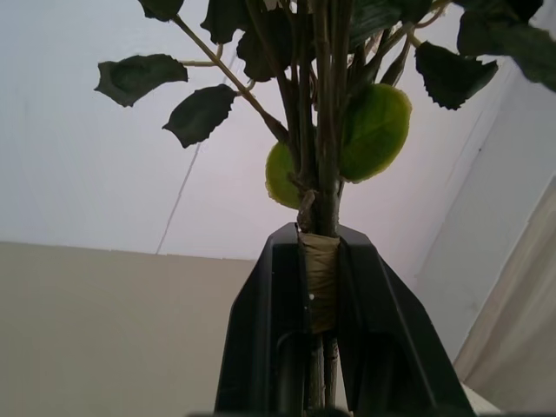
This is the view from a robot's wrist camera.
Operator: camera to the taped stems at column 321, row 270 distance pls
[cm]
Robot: 8.1 cm.
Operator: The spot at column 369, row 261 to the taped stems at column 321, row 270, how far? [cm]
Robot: 1.2 cm.
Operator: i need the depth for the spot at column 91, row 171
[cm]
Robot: 48.3 cm.
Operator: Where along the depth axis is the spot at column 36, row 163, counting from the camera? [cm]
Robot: 43.4 cm.
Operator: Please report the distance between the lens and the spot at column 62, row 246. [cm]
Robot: 49.9 cm.
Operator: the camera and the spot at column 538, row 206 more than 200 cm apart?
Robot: No.
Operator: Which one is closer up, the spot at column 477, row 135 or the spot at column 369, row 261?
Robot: The spot at column 369, row 261.
